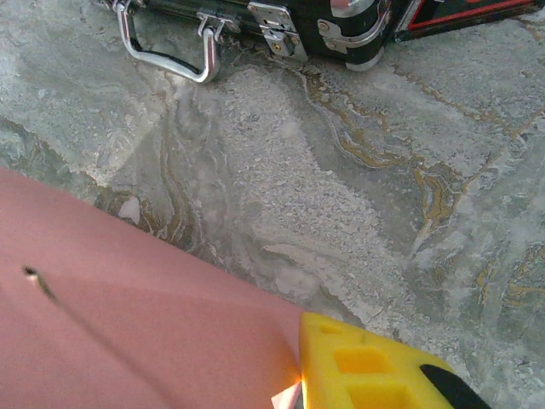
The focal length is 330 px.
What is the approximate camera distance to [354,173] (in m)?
0.185

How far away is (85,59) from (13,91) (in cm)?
9.9

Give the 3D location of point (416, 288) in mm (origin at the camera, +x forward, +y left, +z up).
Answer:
(160, -69, -40)

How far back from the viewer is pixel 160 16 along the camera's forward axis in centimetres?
27.6

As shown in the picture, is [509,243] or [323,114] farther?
[323,114]

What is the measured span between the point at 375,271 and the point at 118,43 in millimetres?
285

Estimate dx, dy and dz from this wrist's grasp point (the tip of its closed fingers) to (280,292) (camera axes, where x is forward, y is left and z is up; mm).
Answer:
(91, -3, -13)

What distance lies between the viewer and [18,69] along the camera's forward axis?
341 millimetres

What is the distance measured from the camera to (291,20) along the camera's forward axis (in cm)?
16.9

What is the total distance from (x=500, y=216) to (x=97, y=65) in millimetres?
325

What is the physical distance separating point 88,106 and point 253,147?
0.170m

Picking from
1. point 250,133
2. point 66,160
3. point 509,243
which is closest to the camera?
point 509,243

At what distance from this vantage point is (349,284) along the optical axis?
172 mm

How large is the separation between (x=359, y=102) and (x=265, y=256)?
0.105 m

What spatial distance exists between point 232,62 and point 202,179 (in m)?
0.088

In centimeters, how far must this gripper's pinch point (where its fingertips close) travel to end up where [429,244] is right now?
10.4

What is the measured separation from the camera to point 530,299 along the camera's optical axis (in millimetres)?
143

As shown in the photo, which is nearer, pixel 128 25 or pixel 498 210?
pixel 498 210

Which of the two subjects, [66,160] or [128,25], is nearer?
[128,25]

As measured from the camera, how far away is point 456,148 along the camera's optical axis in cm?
16.8

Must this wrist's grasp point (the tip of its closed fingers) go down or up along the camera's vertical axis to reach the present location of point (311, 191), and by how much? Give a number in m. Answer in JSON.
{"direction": "up", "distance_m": 0.043}

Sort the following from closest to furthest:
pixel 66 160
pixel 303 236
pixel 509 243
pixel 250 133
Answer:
pixel 509 243 < pixel 303 236 < pixel 250 133 < pixel 66 160

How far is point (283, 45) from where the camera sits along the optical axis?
0.186m

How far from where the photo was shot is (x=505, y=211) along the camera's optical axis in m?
0.154

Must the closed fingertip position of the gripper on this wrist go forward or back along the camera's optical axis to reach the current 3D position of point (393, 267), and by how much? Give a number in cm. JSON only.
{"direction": "forward", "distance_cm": 7.3}

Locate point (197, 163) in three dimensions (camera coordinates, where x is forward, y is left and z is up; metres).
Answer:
(0.226, 0.051, 0.028)

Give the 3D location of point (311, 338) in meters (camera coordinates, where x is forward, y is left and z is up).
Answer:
(0.076, -0.009, -0.030)
